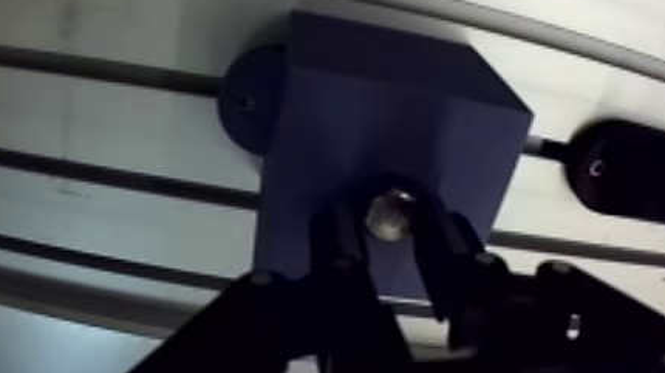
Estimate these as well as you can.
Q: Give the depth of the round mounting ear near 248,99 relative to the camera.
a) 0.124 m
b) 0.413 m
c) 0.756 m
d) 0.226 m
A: d
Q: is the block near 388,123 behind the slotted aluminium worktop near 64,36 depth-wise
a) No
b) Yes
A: a
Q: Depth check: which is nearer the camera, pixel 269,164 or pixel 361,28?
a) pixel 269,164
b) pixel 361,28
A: a
